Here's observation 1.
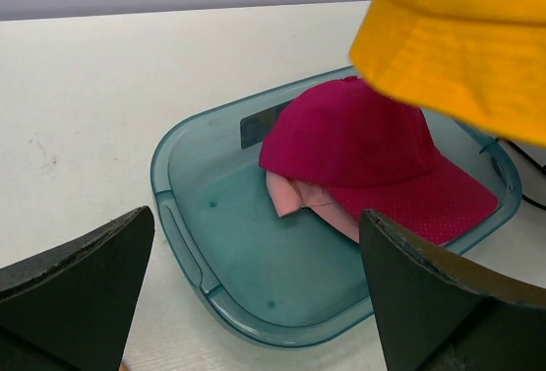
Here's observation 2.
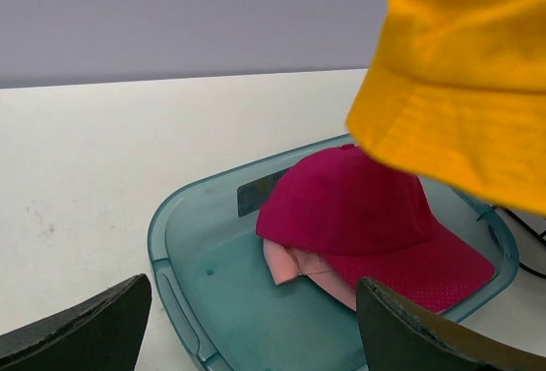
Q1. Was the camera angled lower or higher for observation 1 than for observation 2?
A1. lower

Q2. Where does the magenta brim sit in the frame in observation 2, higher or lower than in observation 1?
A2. lower

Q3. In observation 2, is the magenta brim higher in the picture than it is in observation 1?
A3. no

